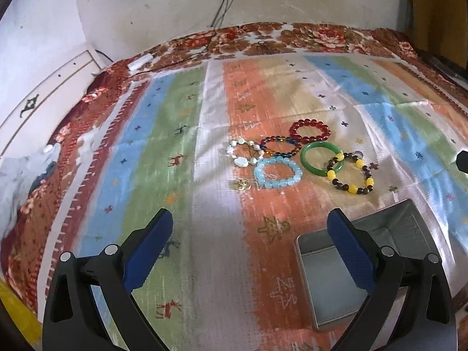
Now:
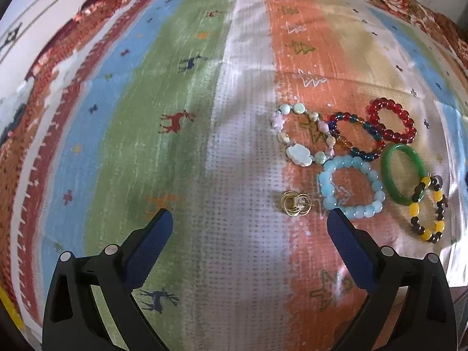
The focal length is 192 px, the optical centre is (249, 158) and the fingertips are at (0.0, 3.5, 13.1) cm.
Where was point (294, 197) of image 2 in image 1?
[240, 182]
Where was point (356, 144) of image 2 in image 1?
[279, 150]
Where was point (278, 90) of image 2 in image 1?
[230, 135]
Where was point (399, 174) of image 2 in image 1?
[317, 159]
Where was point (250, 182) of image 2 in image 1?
[216, 179]
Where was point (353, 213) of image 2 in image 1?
[278, 184]
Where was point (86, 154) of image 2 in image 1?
[122, 183]
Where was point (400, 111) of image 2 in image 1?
[315, 123]
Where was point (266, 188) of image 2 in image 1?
[224, 179]
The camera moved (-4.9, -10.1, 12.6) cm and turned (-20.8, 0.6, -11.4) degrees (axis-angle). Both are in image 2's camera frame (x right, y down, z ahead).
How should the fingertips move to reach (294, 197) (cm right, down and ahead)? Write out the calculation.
Match in image 1: (240, 182)
Lens distortion: small
Corrected for the turn = (240, 182) rotated by (20.8, -0.6, 11.4) degrees = (240, 109)
Shift in y = 109 - 197 = -88 px
Pixels from centre = 109 - 158 = -49 px
Depth = (focal length · move down - pixels from centre · move ahead) / shift = (192 · (-10.1) - (-49) · 12.6) / (-88) = (-1939.2 - (-617.4)) / (-88) = -1321.8 / (-88) = 15.0 cm
Right of the camera ≈ 3.6 cm
Down from the camera ≈ 3.2 cm
Offset = (right, down, depth) - fingertips = (3.6, 3.2, 15.0) - (0.0, 3.5, 13.1) = (3.6, -0.3, 1.9) cm
Between the fingers? no
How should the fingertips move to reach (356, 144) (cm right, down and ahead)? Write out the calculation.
Match in image 1: (279, 150)
Lens distortion: too large to triangulate
Estimated depth ≈ 17.4 cm
Right of the camera ≈ 11.0 cm
Down from the camera ≈ -1.4 cm
Offset = (right, down, depth) - fingertips = (11.0, -1.4, 17.4) - (0.0, 3.5, 13.1) = (11.0, -4.9, 4.3) cm
Between the fingers? no
